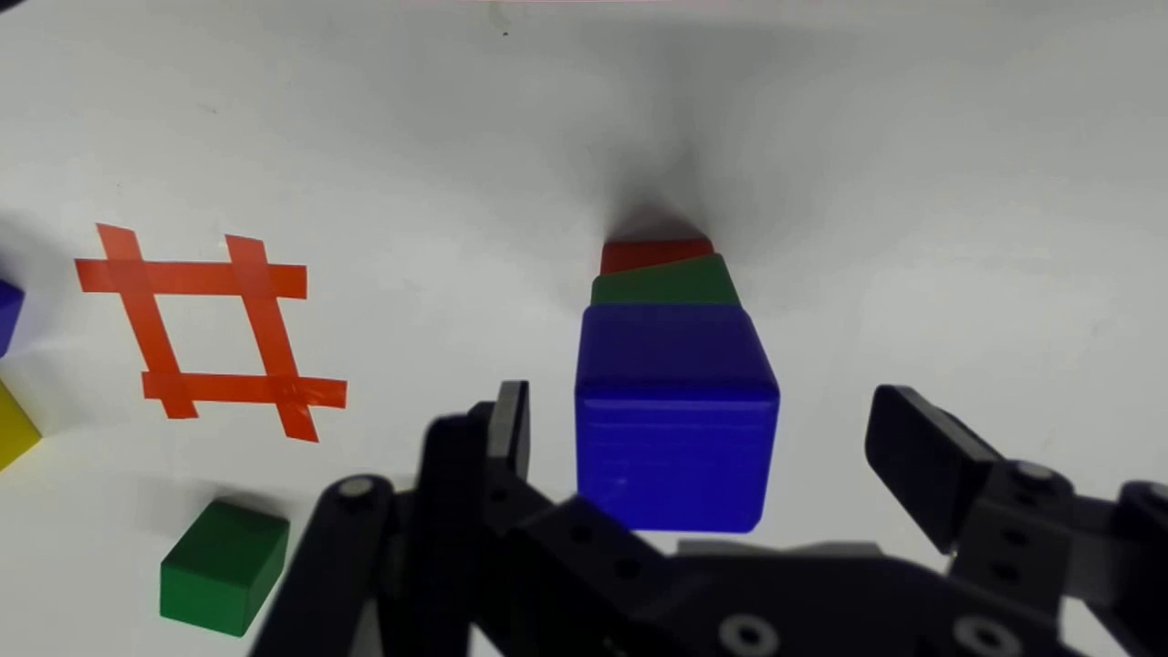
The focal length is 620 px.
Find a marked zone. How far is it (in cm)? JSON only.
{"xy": [272, 328], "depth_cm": 32.5}
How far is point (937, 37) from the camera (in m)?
0.243
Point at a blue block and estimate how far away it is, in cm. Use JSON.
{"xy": [676, 415], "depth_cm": 15.2}
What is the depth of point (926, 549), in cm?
37.2
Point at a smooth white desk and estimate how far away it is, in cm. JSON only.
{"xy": [411, 163], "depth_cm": 27.9}
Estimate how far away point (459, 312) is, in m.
0.314
